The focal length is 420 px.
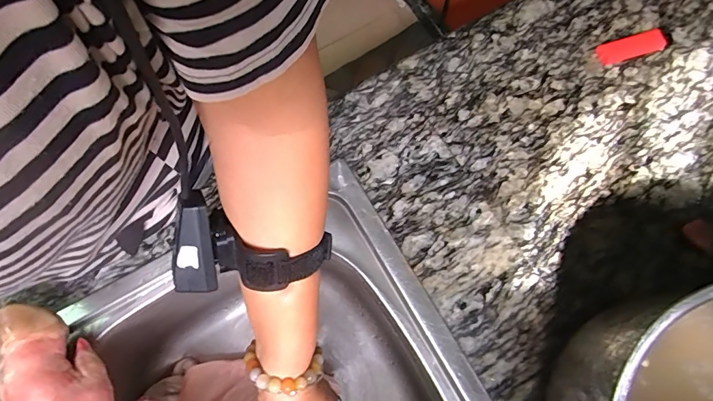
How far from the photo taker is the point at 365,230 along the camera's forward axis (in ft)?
1.34

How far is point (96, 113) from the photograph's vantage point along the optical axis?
0.493 ft

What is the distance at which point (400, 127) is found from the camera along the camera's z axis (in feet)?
1.45

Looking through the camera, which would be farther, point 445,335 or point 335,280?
point 335,280

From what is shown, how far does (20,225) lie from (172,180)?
0.15 meters

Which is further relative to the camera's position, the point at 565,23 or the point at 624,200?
the point at 565,23

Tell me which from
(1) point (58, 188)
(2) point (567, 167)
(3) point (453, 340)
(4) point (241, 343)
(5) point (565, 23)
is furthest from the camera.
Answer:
(4) point (241, 343)

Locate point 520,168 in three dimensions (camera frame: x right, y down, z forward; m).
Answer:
(0.167, -0.032, 0.424)

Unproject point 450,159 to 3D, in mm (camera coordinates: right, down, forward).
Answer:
(97, -42, 429)

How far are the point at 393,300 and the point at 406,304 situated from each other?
12 mm

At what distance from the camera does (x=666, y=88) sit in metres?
0.44

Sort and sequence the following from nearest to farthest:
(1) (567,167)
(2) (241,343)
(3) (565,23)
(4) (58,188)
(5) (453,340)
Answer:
(4) (58,188)
(5) (453,340)
(1) (567,167)
(3) (565,23)
(2) (241,343)

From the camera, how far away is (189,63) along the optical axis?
7.19 inches

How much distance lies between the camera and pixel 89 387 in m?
0.33

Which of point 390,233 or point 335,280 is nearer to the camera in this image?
point 390,233

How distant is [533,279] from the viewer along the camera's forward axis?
0.39 metres

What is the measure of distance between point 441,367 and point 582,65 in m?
0.35

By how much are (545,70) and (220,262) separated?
387mm

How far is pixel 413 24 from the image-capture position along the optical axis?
135.2 cm

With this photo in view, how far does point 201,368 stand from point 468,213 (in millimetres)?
351

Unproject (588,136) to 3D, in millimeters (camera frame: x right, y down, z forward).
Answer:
(240, -67, 431)

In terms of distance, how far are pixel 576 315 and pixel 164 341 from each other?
0.44 m

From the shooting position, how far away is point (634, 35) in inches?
17.88
